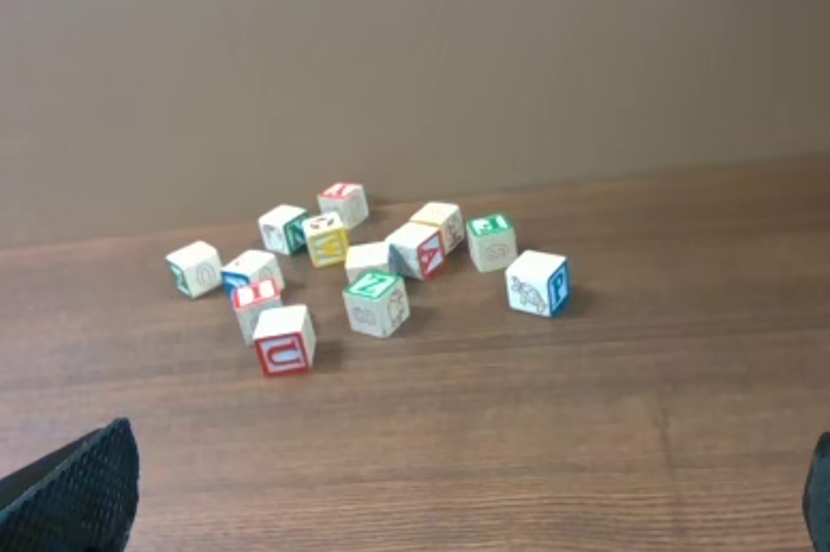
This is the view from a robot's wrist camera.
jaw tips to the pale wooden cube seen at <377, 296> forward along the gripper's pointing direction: 0.31 metres
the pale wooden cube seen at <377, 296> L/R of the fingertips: left
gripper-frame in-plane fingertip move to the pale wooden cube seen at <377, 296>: 0.06 metres to the left, 0.16 metres down
